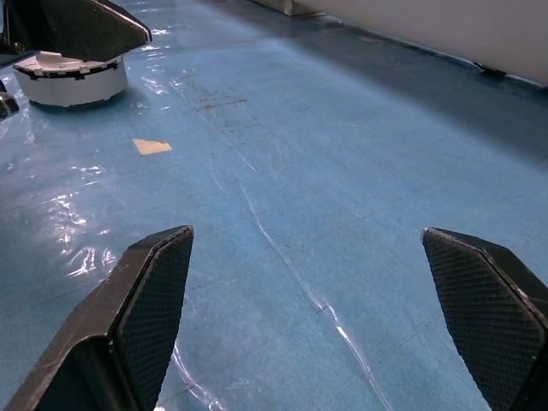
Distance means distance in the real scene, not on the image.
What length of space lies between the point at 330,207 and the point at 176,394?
0.15 m

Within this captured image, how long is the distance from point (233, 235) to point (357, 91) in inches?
11.58

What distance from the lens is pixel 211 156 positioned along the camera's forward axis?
0.29 meters

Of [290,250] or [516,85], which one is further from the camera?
[516,85]

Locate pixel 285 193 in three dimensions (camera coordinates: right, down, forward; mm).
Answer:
(11, -9, 255)

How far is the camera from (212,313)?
17.4cm

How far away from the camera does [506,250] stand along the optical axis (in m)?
0.08

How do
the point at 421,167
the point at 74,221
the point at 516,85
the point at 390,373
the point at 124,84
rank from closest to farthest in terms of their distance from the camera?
the point at 390,373 → the point at 74,221 → the point at 421,167 → the point at 124,84 → the point at 516,85

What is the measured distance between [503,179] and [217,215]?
0.801 ft

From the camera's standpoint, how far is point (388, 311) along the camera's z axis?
181 millimetres

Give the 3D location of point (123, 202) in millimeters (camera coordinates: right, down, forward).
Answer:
(-103, -2, 237)

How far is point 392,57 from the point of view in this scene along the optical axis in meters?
0.55

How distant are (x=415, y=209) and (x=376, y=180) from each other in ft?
0.14

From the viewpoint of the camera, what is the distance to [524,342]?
0.205ft

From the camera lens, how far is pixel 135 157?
281 millimetres

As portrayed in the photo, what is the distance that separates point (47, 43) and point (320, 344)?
0.616 feet

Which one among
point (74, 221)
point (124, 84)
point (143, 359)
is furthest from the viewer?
point (124, 84)

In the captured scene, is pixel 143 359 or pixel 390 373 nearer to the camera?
pixel 143 359

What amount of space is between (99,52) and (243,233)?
12.6cm

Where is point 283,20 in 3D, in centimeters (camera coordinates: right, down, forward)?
(2.6, -38.3, 69.9)

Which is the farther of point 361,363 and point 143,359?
point 361,363

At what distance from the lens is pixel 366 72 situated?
48.3 cm

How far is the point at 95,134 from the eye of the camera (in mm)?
306
